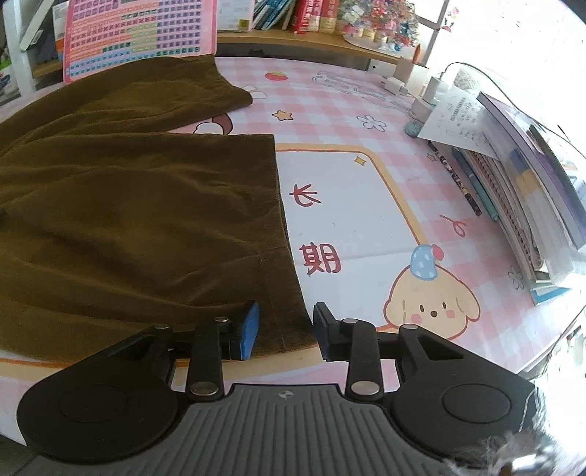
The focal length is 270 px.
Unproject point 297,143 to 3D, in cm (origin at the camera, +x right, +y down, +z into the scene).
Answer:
(1.5, -10.7, 27.7)

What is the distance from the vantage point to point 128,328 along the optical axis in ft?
0.454

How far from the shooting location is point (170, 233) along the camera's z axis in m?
0.180

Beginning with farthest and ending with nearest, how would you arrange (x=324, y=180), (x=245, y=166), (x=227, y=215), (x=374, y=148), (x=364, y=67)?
(x=364, y=67), (x=374, y=148), (x=324, y=180), (x=245, y=166), (x=227, y=215)

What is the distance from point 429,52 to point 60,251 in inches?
28.56

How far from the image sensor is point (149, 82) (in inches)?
12.31

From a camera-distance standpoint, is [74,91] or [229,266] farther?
[74,91]

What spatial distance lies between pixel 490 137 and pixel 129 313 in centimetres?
40.9

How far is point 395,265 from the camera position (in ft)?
0.677

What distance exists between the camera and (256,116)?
29.9 centimetres

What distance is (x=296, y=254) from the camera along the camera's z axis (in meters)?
0.199

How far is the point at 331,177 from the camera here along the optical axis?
9.94 inches

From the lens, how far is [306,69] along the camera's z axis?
0.425 meters

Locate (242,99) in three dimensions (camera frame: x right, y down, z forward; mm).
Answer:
(-49, -176, 297)

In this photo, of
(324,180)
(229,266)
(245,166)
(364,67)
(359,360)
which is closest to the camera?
(359,360)

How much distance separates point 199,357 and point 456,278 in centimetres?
22.6

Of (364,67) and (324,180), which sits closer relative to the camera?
(324,180)

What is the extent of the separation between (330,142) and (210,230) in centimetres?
17.8

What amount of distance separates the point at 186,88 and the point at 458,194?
1.208ft

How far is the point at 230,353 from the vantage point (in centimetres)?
9.0

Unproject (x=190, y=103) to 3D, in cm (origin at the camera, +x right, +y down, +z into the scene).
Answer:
(-10.8, -16.4, 27.7)

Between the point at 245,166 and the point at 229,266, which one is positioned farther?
the point at 245,166
